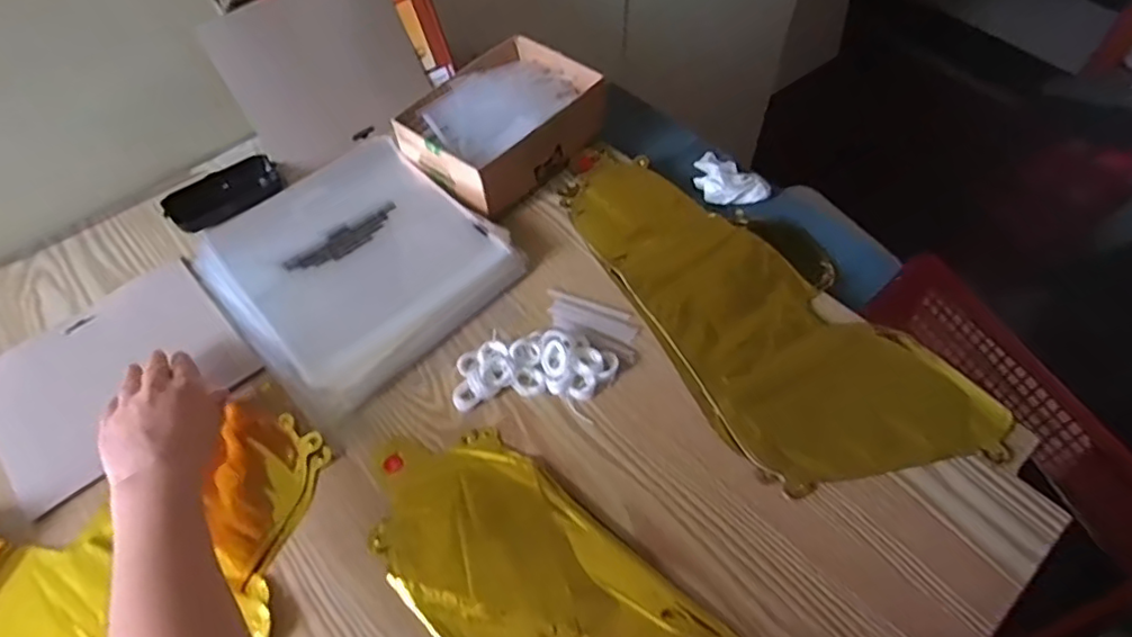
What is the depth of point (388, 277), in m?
0.573
